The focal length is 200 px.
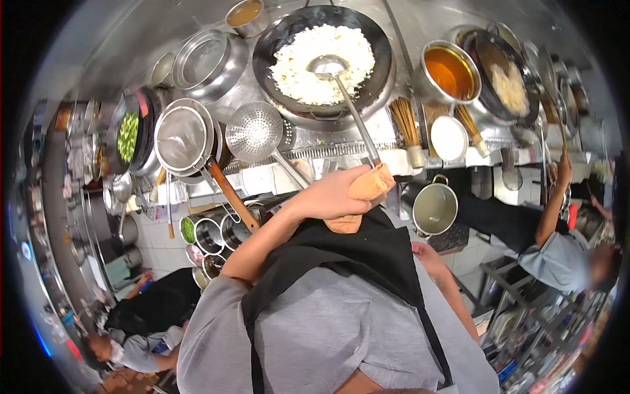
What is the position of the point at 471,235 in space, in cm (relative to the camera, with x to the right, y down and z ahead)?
(142.5, 32.2, 148.2)

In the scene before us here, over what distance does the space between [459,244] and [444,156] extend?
1353mm

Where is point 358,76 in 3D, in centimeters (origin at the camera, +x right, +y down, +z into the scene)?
(12.9, -41.6, 57.0)

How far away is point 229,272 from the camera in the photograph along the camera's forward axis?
1.209 feet

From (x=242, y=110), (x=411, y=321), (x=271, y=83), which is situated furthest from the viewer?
(x=242, y=110)

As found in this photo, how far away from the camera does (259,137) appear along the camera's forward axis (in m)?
0.759

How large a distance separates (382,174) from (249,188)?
0.576 meters

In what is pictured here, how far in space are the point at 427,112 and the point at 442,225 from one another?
0.559 meters

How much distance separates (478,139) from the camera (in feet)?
2.045

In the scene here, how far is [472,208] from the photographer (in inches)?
56.09

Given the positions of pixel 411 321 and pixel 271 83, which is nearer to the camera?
pixel 411 321

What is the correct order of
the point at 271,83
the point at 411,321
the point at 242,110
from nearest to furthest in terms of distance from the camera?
the point at 411,321 < the point at 271,83 < the point at 242,110

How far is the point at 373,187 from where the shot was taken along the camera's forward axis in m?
0.286

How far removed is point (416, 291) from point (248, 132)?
78.3cm

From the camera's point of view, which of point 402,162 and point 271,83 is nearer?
point 271,83

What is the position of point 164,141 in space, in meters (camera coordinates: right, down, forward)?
(-0.650, -0.252, 0.628)

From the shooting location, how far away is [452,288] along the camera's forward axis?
402 millimetres

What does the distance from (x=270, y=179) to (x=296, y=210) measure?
0.435 meters

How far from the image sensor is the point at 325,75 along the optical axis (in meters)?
0.591

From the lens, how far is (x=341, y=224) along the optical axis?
0.331m

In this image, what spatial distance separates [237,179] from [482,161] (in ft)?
3.434

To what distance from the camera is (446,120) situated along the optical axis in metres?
0.579
